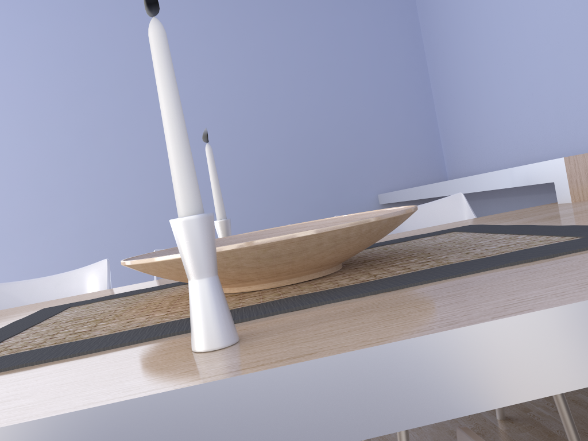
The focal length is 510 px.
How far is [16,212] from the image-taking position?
2930 millimetres

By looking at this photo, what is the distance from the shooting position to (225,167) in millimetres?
3054

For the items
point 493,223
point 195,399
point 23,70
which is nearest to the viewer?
point 195,399

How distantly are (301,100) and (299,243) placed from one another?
2578 millimetres

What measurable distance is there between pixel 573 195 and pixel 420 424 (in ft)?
3.84

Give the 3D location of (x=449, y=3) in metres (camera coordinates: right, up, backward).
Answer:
(0.84, 1.18, -2.76)

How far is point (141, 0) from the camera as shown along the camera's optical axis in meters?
3.01

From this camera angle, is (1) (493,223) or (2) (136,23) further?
(2) (136,23)

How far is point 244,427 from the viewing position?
1.21 ft

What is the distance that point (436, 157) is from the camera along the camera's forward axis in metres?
3.19

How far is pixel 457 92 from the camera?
2856 millimetres

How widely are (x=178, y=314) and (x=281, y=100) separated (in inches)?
101

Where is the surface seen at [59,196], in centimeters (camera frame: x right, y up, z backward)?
(-136, 14, -295)

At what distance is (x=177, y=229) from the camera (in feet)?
1.52

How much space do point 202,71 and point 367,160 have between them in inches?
44.4

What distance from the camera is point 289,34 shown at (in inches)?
122

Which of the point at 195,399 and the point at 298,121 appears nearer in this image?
the point at 195,399

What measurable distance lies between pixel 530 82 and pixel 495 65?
290 millimetres

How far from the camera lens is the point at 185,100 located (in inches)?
119

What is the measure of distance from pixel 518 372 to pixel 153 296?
2.34 ft

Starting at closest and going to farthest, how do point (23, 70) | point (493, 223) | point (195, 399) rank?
point (195, 399) < point (493, 223) < point (23, 70)

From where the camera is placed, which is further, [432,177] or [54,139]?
[432,177]

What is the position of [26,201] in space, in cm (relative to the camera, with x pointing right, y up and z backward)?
(-154, 11, -294)
